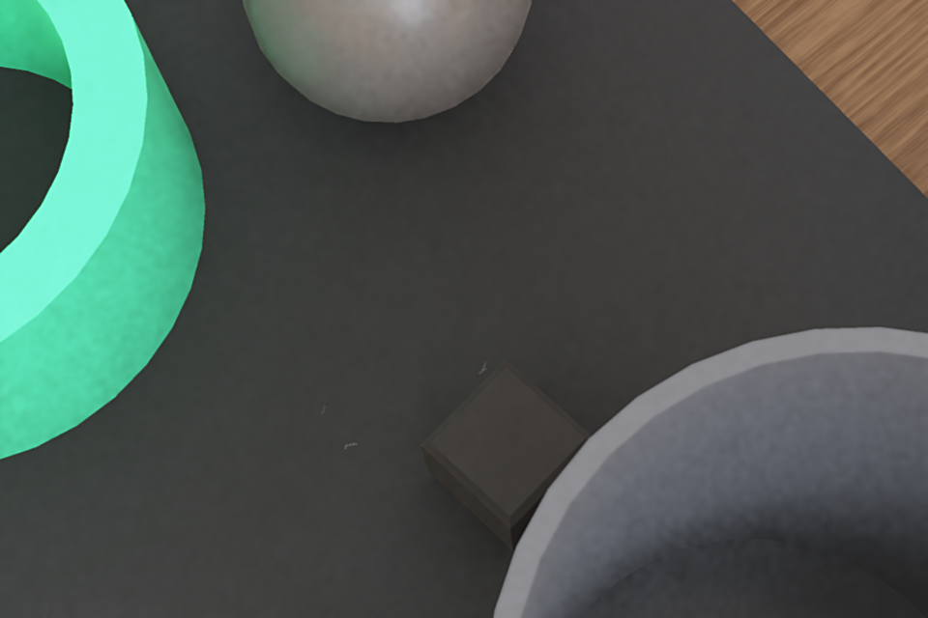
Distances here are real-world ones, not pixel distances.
How far is the spot at (737, 442) located from the spot at (694, 482)? -> About 0.7 in.
What is the distance between the camera and the spot at (374, 585)? -> About 11.3 in.
Is the spot at (885, 479) nearer to the point the photo was taken from than the spot at (36, 27)? -> Yep.
How far does the spot at (233, 587) lie from the point of view of this shot? -> About 11.4 in.
What's the z-distance of the spot at (154, 207) from the camera? -> About 11.0 in.
how far between the spot at (36, 27) and the spot at (233, 587) -> About 4.6 in.
Could you estimate how far the spot at (694, 482) is from the camera? -> About 9.1 in.
